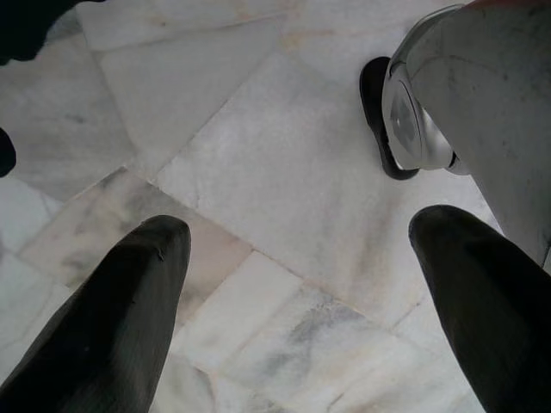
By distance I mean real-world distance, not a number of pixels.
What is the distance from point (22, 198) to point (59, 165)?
0.359 ft

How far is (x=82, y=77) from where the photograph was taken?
606mm

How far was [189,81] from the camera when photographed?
0.588 meters

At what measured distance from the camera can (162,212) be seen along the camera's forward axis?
650 mm

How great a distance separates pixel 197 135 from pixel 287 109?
163 millimetres

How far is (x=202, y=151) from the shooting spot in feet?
2.013

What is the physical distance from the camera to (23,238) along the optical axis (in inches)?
27.56

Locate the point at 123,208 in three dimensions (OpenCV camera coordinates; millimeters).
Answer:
(-292, 6, 657)

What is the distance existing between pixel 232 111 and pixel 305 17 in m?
0.185

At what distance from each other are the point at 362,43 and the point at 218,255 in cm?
43.7

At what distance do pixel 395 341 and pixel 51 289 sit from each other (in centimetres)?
69.8

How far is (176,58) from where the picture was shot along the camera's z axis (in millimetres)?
581

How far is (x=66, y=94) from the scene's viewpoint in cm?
61.5

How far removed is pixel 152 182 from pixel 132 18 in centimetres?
27.5

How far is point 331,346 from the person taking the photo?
674 mm

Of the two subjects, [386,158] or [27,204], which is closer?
[386,158]

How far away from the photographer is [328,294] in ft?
2.126

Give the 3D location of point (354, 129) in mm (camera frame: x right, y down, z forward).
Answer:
(123, -125, 576)

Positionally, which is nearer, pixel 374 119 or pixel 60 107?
pixel 374 119

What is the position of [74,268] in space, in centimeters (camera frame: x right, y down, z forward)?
(-41.1, 12.5, 70.1)
